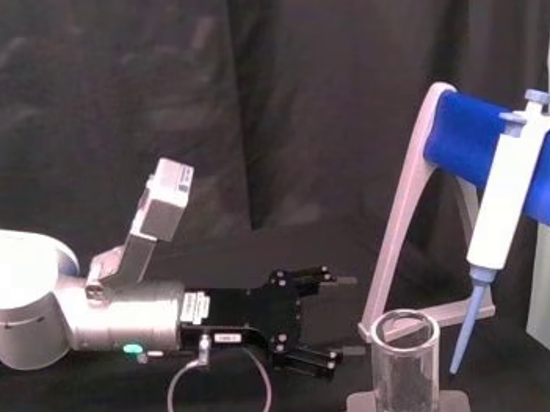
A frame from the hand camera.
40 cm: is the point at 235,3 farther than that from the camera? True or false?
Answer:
True.
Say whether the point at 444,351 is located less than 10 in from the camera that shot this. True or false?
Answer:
False.
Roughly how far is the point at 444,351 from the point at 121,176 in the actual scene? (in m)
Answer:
0.507 m.
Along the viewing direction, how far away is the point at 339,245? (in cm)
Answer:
91.2 cm.
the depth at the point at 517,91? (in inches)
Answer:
36.9 in.
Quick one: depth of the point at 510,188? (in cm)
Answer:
43.8 cm.
